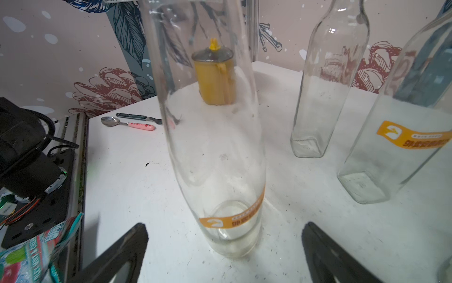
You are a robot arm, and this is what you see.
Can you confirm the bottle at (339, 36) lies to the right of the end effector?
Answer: Yes
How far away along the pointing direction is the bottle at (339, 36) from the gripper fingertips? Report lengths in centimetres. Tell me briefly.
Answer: Estimated 15.7 cm.
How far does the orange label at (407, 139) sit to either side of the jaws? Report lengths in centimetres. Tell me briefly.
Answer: Estimate: 17.8 cm to the right.
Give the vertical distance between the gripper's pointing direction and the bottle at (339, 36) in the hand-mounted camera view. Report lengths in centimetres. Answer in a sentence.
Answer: Nudge it 10.6 cm up.
